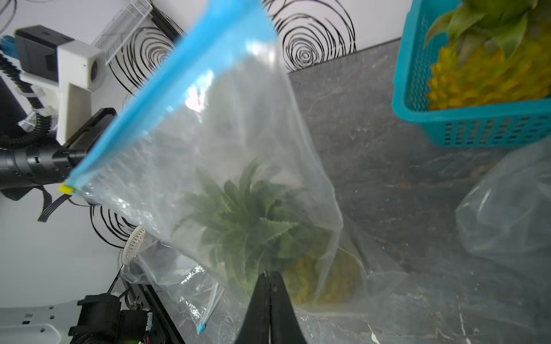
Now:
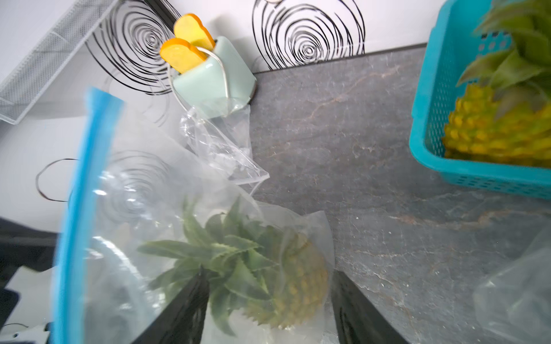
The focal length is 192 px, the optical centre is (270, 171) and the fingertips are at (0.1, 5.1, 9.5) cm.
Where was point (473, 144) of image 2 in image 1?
[450, 100]
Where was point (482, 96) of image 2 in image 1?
[449, 54]
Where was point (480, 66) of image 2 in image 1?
[438, 24]
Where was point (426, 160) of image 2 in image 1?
[406, 117]
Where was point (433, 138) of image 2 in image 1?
[413, 97]
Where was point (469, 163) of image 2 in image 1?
[443, 111]
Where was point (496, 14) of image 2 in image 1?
out of view
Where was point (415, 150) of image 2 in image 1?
[398, 110]
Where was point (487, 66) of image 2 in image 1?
[444, 22]
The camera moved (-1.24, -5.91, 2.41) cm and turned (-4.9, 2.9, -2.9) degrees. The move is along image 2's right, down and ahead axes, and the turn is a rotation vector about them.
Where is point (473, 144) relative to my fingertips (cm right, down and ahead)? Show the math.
Same point in image 1: (450, 100)
Lens distortion: small, but non-square pixels can throw off triangulation
Estimated depth: about 19.9 cm
Right of the camera: about 21.2 cm
Down from the camera: about -2.5 cm
From the fingertips = (right, down, depth) - fingertips = (21.2, -2.5, 19.9) - (0.1, 5.1, 9.5) = (21.1, -7.6, 10.4) cm
Between the fingers? no
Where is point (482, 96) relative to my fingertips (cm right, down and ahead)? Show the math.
Same point in image 1: (449, 54)
Lens distortion: small, but non-square pixels can throw off triangulation
Estimated depth: about 17.9 cm
Right of the camera: about 19.9 cm
Down from the camera: about -6.5 cm
From the fingertips = (right, down, depth) - fingertips = (19.9, -6.5, 17.9) - (0.1, 5.1, 9.5) = (19.8, -11.6, 8.4) cm
Between the fingers? no
